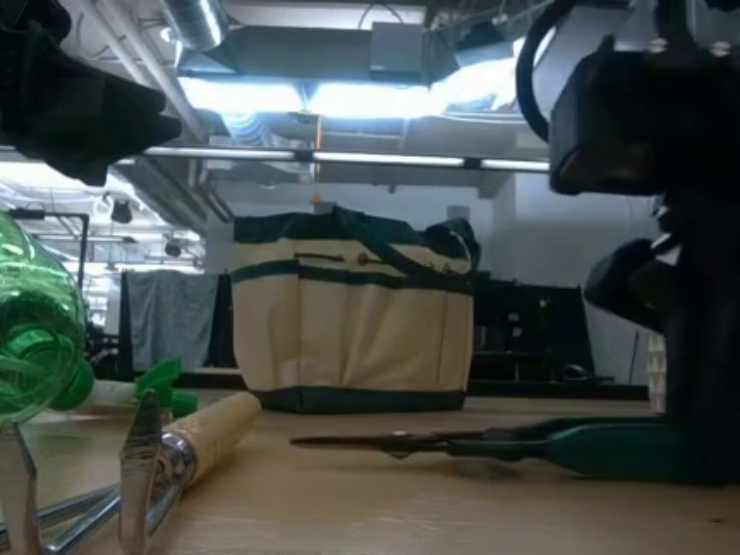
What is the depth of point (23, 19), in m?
0.360
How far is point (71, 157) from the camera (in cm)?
41.0
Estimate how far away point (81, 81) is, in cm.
34.1
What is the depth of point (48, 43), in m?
0.330
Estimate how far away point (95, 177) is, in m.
0.432
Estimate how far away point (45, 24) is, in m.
0.380
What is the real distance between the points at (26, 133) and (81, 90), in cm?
7.0
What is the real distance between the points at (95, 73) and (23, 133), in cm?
7.8
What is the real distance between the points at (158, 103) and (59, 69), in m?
0.058
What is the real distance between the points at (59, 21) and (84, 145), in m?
0.087
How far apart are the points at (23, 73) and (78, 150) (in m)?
0.085
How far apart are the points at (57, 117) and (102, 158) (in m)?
0.067
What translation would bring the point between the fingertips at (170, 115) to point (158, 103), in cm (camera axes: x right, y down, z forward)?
0.0, 0.0, -2.3
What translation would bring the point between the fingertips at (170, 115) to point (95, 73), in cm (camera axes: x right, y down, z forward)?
-3.4, -1.4, -3.5
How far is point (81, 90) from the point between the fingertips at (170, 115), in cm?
5.5
